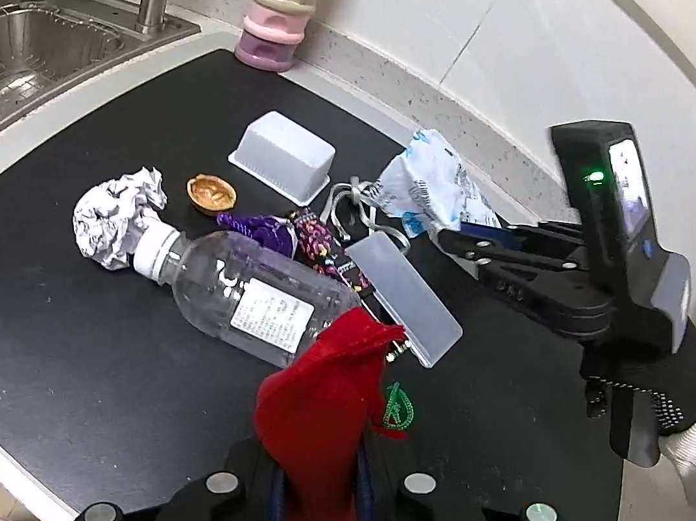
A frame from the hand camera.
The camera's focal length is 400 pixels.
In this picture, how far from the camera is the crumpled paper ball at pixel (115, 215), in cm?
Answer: 20.8 cm, roughly.
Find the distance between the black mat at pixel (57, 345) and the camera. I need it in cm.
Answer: Around 19.7 cm.
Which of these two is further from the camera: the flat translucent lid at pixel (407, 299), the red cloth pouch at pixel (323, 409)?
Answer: The flat translucent lid, I'd say.
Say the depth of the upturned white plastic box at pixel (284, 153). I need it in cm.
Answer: I'd say 29.3 cm.
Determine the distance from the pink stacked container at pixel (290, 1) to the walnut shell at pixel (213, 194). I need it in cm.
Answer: Just about 25.8 cm.
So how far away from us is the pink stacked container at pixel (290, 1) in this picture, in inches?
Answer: 13.2 in, roughly.
